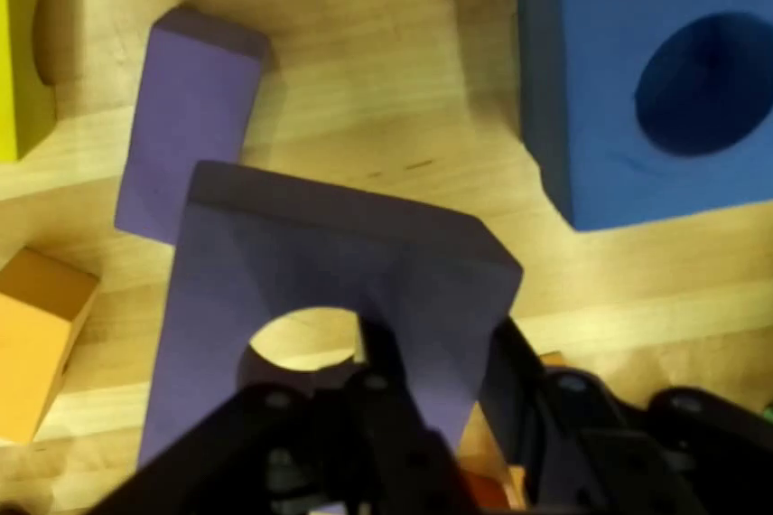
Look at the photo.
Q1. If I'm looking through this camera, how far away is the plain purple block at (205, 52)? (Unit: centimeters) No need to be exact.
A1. 21 cm

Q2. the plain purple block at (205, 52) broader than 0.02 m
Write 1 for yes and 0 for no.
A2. 1

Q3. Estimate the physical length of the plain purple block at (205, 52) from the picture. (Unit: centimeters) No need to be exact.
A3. 8 cm

